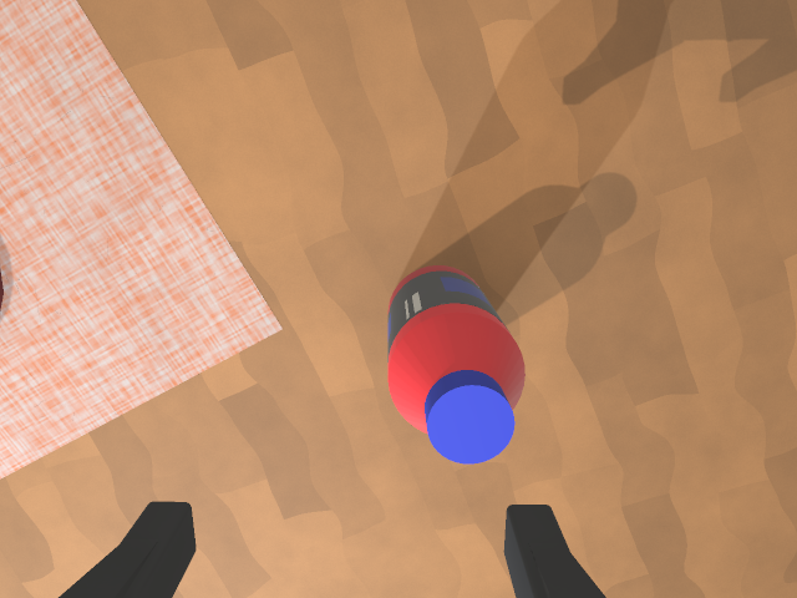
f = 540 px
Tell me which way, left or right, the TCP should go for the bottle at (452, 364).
Right.
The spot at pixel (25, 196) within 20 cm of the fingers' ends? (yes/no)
No.
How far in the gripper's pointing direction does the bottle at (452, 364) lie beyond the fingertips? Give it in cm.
9.1 cm.
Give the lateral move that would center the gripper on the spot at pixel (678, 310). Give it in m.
Right: 0.171 m.
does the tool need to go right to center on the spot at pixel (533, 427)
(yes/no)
Yes.
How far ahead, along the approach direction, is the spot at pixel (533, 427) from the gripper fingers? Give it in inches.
8.1 in.
